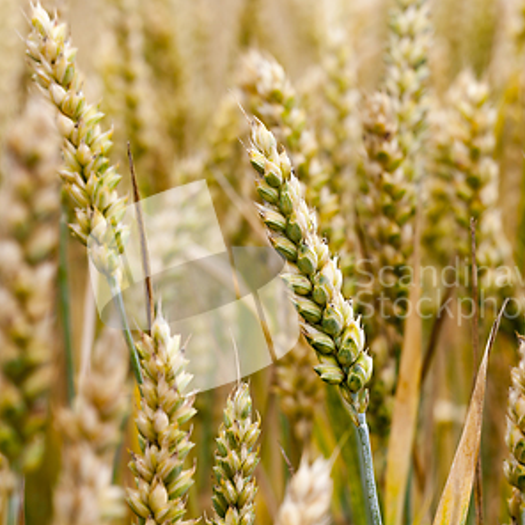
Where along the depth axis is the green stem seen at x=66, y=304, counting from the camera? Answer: roughly 9.0 inches
